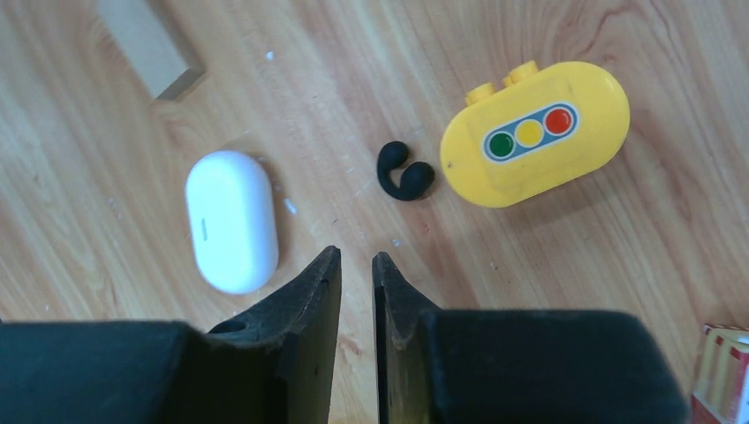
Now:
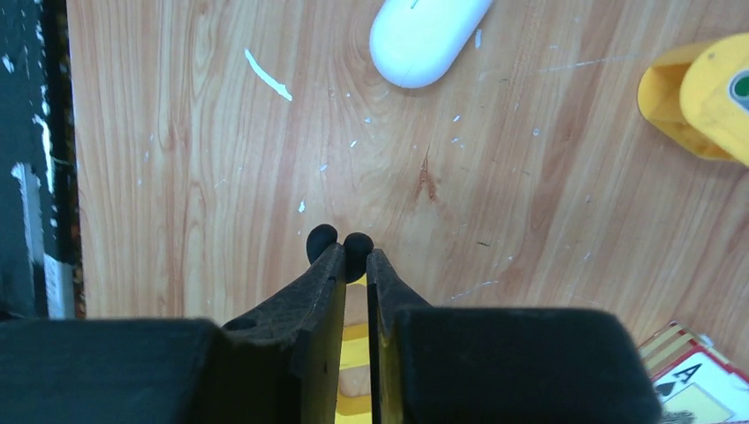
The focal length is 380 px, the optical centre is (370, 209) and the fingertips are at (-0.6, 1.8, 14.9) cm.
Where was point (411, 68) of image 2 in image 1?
[241, 280]
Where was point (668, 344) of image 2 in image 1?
[717, 362]
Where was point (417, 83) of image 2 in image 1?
[257, 284]
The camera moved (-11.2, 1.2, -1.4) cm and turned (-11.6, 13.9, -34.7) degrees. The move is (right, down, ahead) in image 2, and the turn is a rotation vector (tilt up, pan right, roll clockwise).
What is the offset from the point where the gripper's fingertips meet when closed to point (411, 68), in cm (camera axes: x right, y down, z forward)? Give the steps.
Same point in image 1: (241, 280)
Lens distortion: small
Without the rotation = (241, 280) rotated by (11.6, -13.9, 34.7) degrees = (134, 84)
Parallax in x = 134 - 411 = -277 px
Pixels from centre = 134 - 370 = -236 px
Depth = (focal length × move right - pixels from centre × move ahead) / parallax = (380 × (-11.2) - (-236) × (-1.4)) / (-277) = (-4256 - 330.4) / (-277) = -4586.4 / (-277) = 16.6 cm
Right of the camera = (x - centre x) × depth / focal length = (411 - 370) × 16.6 / 380 = 1.8 cm
Down from the camera = (y - centre y) × depth / focal length = (68 - 209) × 16.6 / 380 = -6.2 cm
From the fingertips = (right, down, depth) - fingertips = (1.8, -6.2, 16.6) - (-0.6, 1.8, 14.9) = (2.4, -8.0, 1.7) cm
Would closing now pinch that exact spot? no
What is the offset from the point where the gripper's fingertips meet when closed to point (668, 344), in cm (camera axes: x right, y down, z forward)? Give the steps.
Same point in image 1: (717, 362)
Lens distortion: small
Without the rotation = (717, 362) rotated by (11.6, -13.9, 34.7) degrees = (469, 377)
Parallax in x = 469 - 668 = -199 px
Pixels from centre = 469 - 370 = 99 px
Depth = (focal length × move right - pixels from centre × move ahead) / parallax = (380 × (-11.2) - 99 × (-1.4)) / (-199) = (-4256 - (-138.6)) / (-199) = -4117.4 / (-199) = 20.7 cm
Right of the camera ≈ 16.4 cm
Down from the camera ≈ 7.4 cm
From the fingertips = (right, down, depth) - fingertips = (16.4, 7.4, 20.7) - (-0.6, 1.8, 14.9) = (17.0, 5.6, 5.8) cm
Would closing now pinch that exact spot? no
